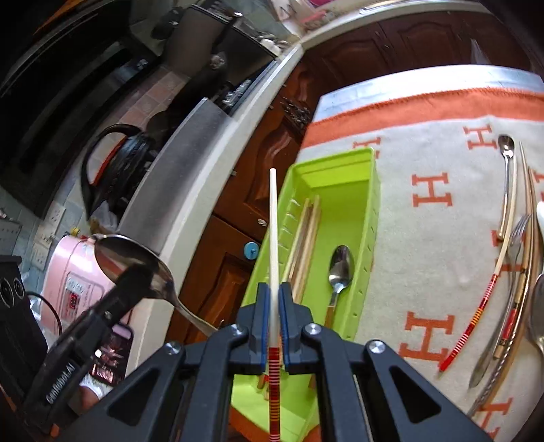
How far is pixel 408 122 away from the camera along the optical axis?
0.728ft

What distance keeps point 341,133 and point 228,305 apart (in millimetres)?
382

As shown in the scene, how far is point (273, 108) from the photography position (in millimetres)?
485

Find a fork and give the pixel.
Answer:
(519, 235)

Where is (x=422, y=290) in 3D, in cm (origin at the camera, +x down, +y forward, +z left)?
(4.9, 14.3, -13.1)

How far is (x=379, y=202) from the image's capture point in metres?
0.209

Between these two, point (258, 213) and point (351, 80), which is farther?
point (351, 80)

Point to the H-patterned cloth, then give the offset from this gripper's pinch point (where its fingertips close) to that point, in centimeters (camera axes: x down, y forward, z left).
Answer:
(432,238), offset (-3.2, 2.5, -15.0)

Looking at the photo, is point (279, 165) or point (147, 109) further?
point (147, 109)

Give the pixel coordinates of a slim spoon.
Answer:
(506, 182)

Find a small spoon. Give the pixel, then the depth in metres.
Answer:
[340, 269], 0.194 metres

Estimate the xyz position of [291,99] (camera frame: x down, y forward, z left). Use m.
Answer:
(-0.418, 0.545, -0.058)

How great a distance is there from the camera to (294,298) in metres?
0.222

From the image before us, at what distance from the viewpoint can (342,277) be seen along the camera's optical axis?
190mm

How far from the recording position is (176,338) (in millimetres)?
307

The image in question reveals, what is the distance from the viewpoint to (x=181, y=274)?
30.3cm

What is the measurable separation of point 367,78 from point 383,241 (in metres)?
0.866

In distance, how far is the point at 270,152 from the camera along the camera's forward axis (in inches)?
19.20

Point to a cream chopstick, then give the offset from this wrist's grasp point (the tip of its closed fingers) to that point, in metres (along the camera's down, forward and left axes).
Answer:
(274, 218), offset (-0.049, 0.032, 0.000)

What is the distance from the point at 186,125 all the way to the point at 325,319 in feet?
1.380

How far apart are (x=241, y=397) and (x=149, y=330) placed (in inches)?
7.04

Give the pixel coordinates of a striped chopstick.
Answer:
(476,316)
